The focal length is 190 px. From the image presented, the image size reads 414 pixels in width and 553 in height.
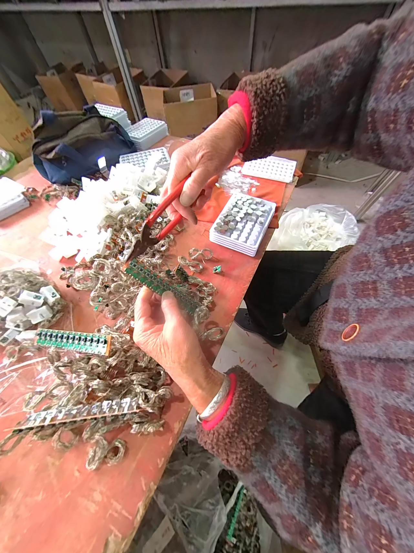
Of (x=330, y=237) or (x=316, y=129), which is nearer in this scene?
(x=316, y=129)

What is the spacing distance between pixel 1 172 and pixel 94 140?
140.1cm

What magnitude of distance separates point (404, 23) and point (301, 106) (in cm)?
11.8

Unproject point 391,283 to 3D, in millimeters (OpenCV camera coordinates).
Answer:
(184, 7, 185)

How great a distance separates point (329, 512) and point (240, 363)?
589 mm

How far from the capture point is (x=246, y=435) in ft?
0.613

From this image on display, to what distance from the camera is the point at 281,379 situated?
2.362 ft

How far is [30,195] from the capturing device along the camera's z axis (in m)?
0.475

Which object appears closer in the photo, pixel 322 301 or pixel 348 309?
pixel 348 309

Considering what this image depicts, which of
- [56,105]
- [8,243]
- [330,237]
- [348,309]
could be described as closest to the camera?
[348,309]

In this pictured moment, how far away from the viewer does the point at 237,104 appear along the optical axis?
0.741 feet

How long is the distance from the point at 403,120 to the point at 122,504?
49.6cm

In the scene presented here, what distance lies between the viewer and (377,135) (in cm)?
22.1

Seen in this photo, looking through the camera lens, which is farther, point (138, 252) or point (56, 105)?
point (56, 105)

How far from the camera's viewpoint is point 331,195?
1.264m

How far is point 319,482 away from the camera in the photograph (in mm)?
185

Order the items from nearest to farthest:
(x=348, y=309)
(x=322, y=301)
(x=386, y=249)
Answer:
(x=386, y=249), (x=348, y=309), (x=322, y=301)

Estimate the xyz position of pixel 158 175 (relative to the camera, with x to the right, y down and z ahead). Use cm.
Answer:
(-11.5, -24.1, 44.3)

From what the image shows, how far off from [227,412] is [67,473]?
20.8 cm

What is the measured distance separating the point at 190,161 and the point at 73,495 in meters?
0.402

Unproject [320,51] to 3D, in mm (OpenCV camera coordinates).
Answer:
(132, -261, 215)

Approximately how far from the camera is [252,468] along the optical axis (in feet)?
0.620

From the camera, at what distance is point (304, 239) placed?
86.4 centimetres
